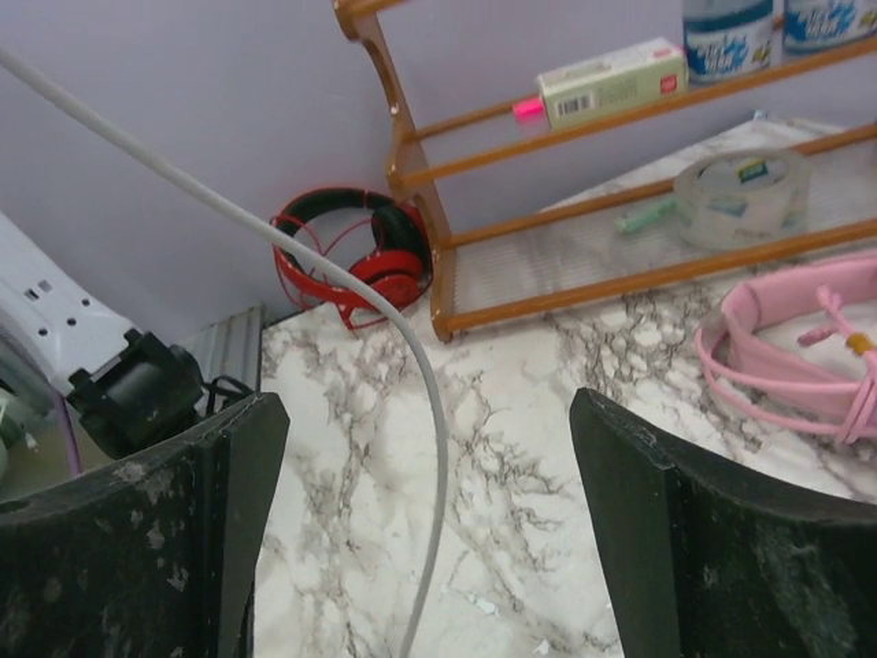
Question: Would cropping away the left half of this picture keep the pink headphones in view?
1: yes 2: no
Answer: 1: yes

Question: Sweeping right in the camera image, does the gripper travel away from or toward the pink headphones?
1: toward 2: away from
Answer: 1: toward

